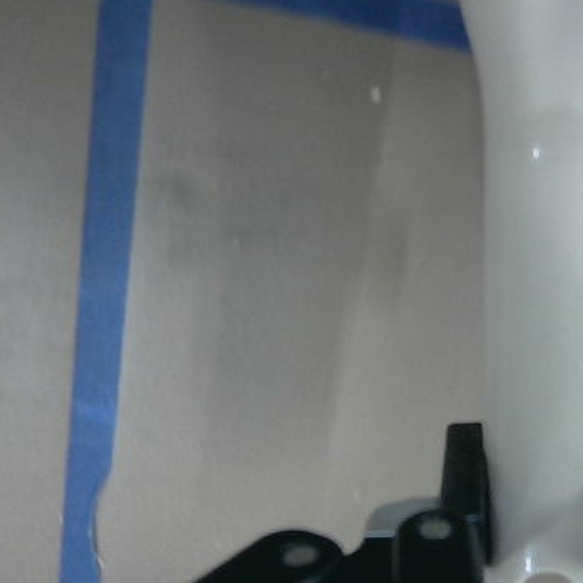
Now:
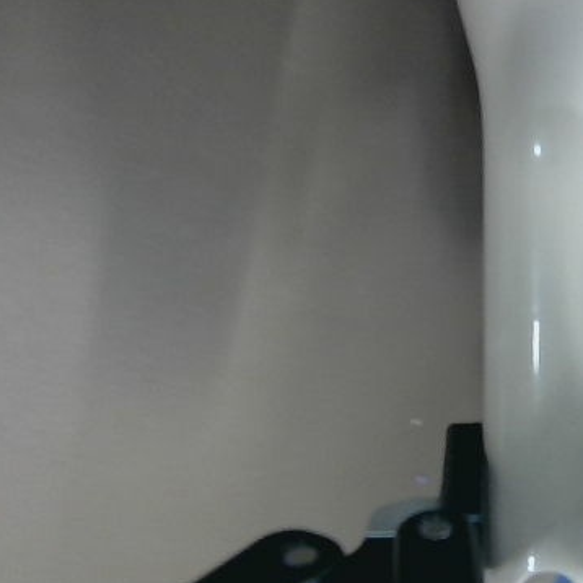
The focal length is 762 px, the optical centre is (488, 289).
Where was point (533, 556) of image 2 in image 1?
moved
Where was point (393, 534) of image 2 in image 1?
on the gripper
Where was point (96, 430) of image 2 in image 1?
hidden
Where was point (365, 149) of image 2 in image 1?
out of view
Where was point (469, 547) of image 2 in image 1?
on the gripper
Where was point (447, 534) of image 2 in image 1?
on the gripper
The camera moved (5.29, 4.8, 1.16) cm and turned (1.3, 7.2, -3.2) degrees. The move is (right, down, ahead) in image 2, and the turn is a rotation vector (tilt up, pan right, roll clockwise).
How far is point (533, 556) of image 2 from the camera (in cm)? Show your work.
Same point in image 1: it moved, so can't triangulate
Depth by eye ≈ 13.2 cm
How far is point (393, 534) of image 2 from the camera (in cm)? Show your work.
Same point in image 1: it moves with the camera, so can't triangulate
Depth by eye ≈ 11.0 cm
